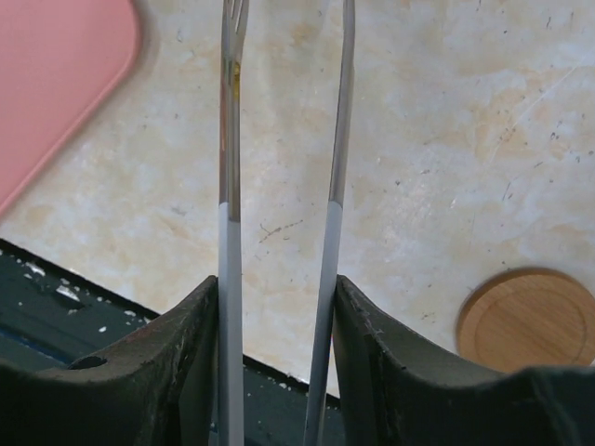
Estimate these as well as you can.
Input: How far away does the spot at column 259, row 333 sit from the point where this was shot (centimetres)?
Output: 28.4 centimeters
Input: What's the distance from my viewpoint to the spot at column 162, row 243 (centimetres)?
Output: 27.2 centimeters
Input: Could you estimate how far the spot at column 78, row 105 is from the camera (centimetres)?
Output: 24.9 centimeters
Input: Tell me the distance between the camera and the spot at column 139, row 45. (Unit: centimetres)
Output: 23.8 centimeters
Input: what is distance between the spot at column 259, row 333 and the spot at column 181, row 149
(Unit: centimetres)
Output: 13.7 centimeters
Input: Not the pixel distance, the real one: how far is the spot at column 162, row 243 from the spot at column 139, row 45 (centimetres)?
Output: 12.5 centimeters
